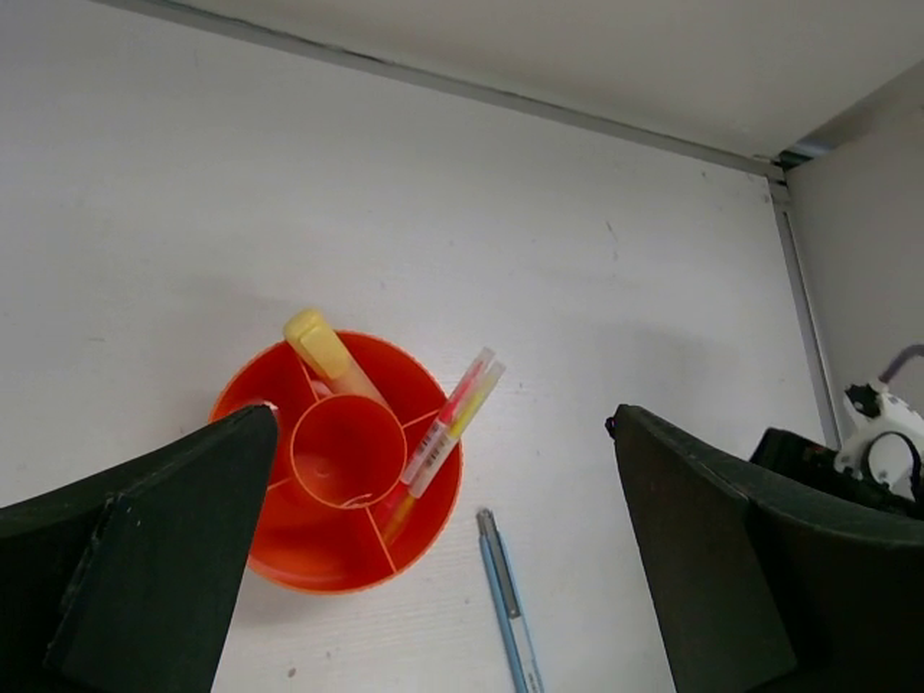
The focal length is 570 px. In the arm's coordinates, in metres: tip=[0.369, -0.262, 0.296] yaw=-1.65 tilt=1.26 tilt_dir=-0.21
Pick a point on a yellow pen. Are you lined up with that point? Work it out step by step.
Yellow pen: at (458, 416)
Where the gripper would land if lowered vertically: (298, 503)
Error right in the image ~ 0.076 m
Error up in the image ~ 0.045 m
Image right, in the arm's axes = (cos(yaw), sin(yaw)) = (cos(-1.65), sin(-1.65)) = (-0.079, -0.997)
Image up, in the arm's axes = (-sin(yaw), cos(yaw)) = (0.997, -0.079)
Move = error right * image right + error up * image up = 0.076 * (-0.079, -0.997) + 0.045 * (0.997, -0.079) = (0.039, -0.079) m
Goal = tip + move = (0.369, -0.262) + (0.039, -0.079) = (0.408, -0.341) m
Distance to move = sqrt(0.039**2 + (-0.079)**2) = 0.088 m
Lined up (within 0.02 m)? 0.088 >= 0.02, so no
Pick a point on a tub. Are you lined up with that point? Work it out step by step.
Tub: at (311, 542)
Where the gripper would land if lowered vertically: (298, 503)
Error right in the image ~ 0.003 m
Error up in the image ~ -0.026 m
Image right, in the arm's axes = (cos(yaw), sin(yaw)) = (cos(-1.65), sin(-1.65)) = (-0.079, -0.997)
Image up, in the arm's axes = (-sin(yaw), cos(yaw)) = (0.997, -0.079)
Move = error right * image right + error up * image up = 0.003 * (-0.079, -0.997) + (-0.026) * (0.997, -0.079) = (-0.026, -0.001) m
Goal = tip + move = (0.369, -0.262) + (-0.026, -0.001) = (0.343, -0.263) m
Distance to move = sqrt((-0.026)**2 + (-0.001)**2) = 0.026 m
Lined up (within 0.02 m)? 0.026 >= 0.02, so no
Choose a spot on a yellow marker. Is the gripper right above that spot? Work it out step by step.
Yellow marker: at (325, 351)
Where the gripper would land if lowered vertically: (298, 503)
Error right in the image ~ -0.007 m (measured parallel to the ground, though from here the point appears right of the landing spot)
Error up in the image ~ 0.075 m
Image right, in the arm's axes = (cos(yaw), sin(yaw)) = (cos(-1.65), sin(-1.65)) = (-0.079, -0.997)
Image up, in the arm's axes = (-sin(yaw), cos(yaw)) = (0.997, -0.079)
Move = error right * image right + error up * image up = -0.007 * (-0.079, -0.997) + 0.075 * (0.997, -0.079) = (0.075, 0.001) m
Goal = tip + move = (0.369, -0.262) + (0.075, 0.001) = (0.444, -0.261) m
Distance to move = sqrt(0.075**2 + 0.001**2) = 0.075 m
Lined up (within 0.02 m)? 0.075 >= 0.02, so no
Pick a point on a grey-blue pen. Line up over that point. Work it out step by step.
Grey-blue pen: at (508, 598)
Where the gripper would land if lowered vertically: (298, 503)
Error right in the image ~ 0.161 m
Error up in the image ~ -0.064 m
Image right, in the arm's axes = (cos(yaw), sin(yaw)) = (cos(-1.65), sin(-1.65)) = (-0.079, -0.997)
Image up, in the arm's axes = (-sin(yaw), cos(yaw)) = (0.997, -0.079)
Move = error right * image right + error up * image up = 0.161 * (-0.079, -0.997) + (-0.064) * (0.997, -0.079) = (-0.077, -0.155) m
Goal = tip + move = (0.369, -0.262) + (-0.077, -0.155) = (0.292, -0.417) m
Distance to move = sqrt((-0.077)**2 + (-0.155)**2) = 0.173 m
Lined up to begin with (within 0.02 m)? 0.173 >= 0.02, so no
